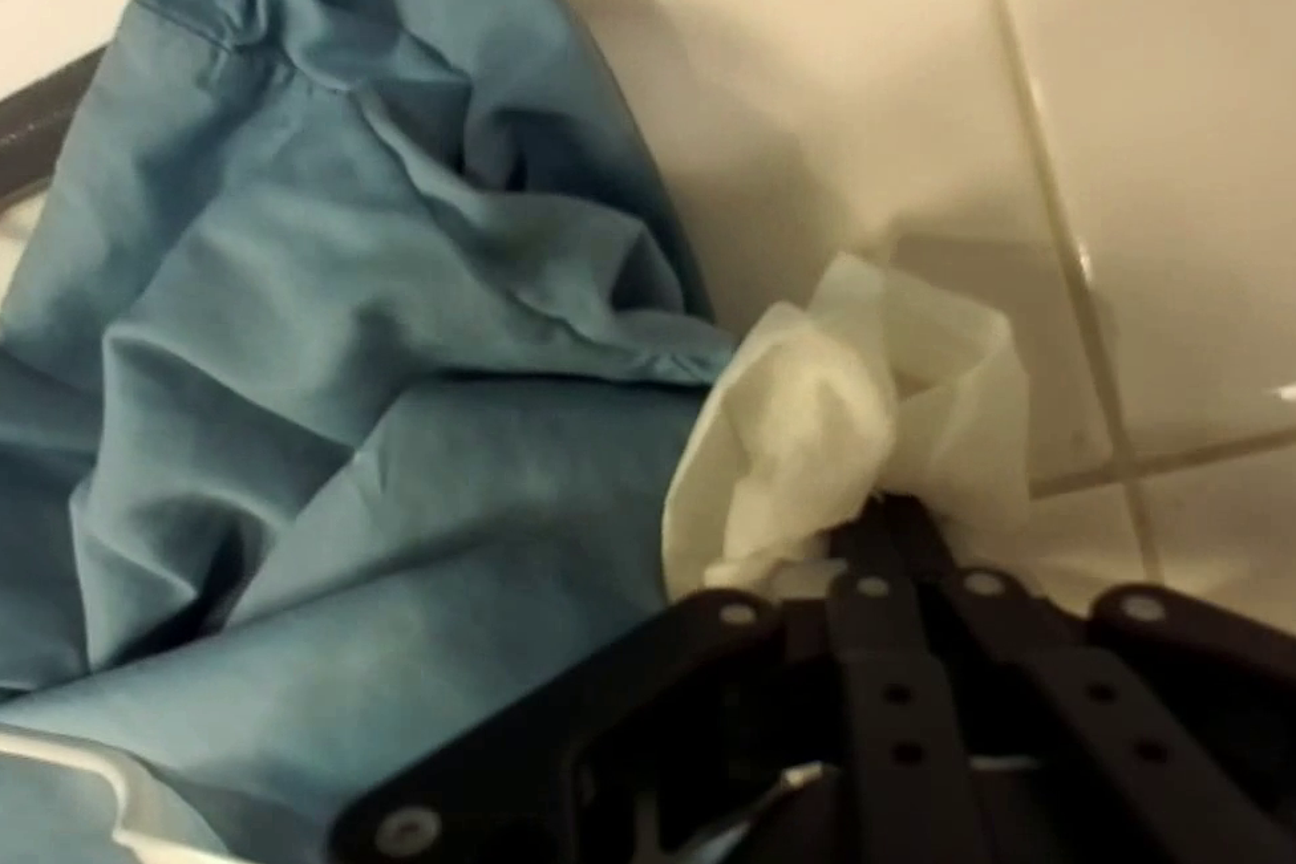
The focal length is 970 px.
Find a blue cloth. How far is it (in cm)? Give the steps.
Position in the image: (364, 381)
Opposite edges: (98, 741), (578, 23)
Size in pixels = sqrt((578 - 98)**2 + (741 - 23)**2) = 864 px
Physical size ~ 14.4 cm
Depth = focal length * physical size / size in pixels = 970 * 14.4 / 864 = 16.2 cm
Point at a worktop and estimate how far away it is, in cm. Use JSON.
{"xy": [1256, 166], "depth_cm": 14.5}
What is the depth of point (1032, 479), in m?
0.16
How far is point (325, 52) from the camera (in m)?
0.18
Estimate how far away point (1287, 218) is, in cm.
14.5
